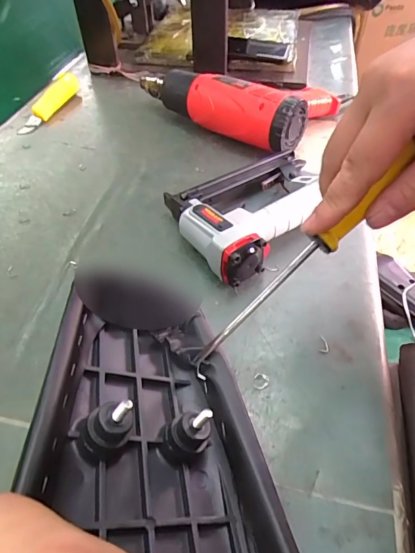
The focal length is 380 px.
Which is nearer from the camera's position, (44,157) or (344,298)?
(344,298)

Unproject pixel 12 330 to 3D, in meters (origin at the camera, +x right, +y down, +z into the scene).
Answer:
(-0.170, 0.047, 0.331)

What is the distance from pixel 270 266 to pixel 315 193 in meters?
0.100

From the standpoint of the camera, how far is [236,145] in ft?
1.755

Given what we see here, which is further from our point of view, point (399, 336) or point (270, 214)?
point (399, 336)

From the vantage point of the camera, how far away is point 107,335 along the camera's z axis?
265 millimetres

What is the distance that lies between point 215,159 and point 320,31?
0.592 metres

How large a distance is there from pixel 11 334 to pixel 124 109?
1.415 ft

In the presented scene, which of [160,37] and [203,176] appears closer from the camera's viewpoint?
[203,176]

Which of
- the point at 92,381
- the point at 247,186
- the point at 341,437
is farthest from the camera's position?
the point at 247,186

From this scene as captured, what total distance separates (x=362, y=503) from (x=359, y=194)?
0.198 meters

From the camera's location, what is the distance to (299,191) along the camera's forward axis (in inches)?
16.19

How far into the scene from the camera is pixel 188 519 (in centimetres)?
19.7

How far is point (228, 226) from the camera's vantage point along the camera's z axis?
349 mm

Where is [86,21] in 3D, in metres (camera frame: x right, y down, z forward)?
(-0.214, -0.451, 0.671)

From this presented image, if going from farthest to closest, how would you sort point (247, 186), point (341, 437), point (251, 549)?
point (247, 186)
point (341, 437)
point (251, 549)

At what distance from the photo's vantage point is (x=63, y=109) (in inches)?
23.88

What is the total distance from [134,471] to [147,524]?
26mm

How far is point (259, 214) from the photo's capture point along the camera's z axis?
0.383 meters

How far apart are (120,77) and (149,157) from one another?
26.8 centimetres

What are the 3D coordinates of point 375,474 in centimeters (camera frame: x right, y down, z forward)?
(11.5, 13.6, 26.0)

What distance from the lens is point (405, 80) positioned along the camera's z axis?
18.4 centimetres

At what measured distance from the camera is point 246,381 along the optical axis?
0.298 meters
